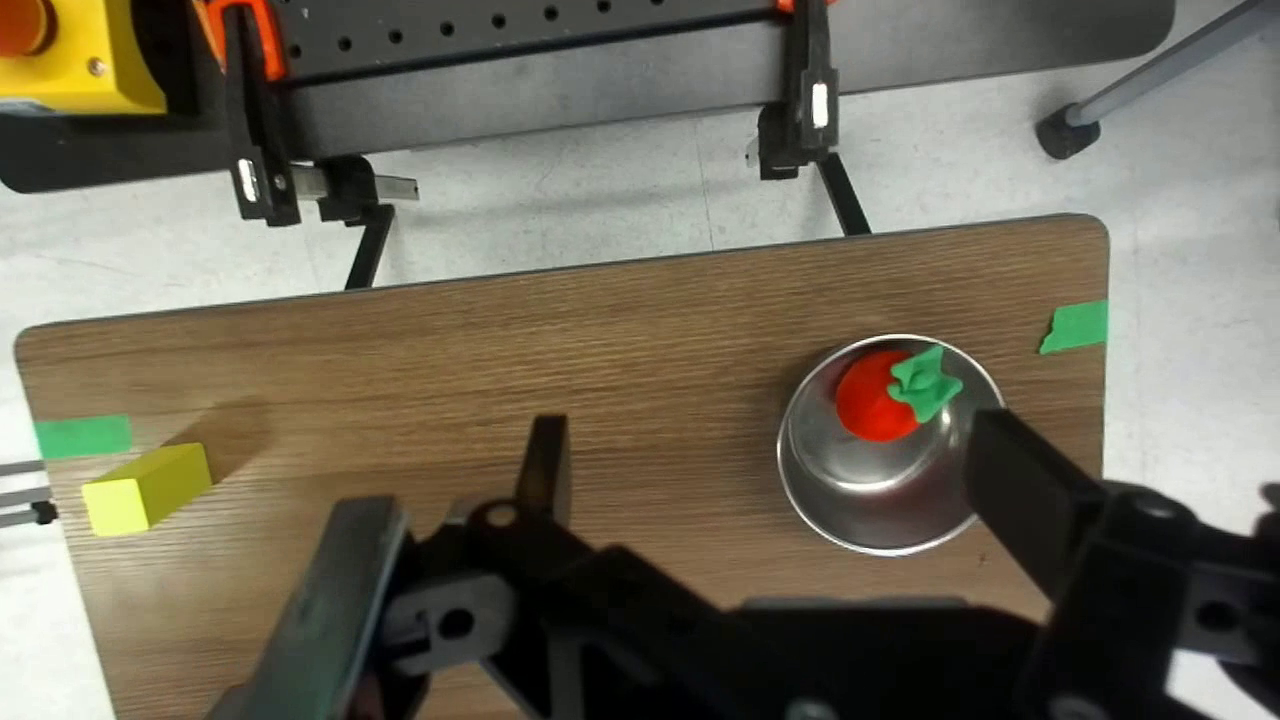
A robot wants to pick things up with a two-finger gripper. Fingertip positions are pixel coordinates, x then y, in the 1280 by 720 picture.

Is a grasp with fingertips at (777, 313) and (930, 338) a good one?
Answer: No

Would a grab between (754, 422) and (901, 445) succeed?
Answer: Yes

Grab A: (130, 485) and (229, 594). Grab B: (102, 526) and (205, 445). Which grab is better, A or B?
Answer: B

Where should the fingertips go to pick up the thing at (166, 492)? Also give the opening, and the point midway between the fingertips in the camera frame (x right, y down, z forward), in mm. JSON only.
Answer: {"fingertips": [[138, 549], [171, 424]], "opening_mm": 81, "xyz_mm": [-275, 71, 414]}

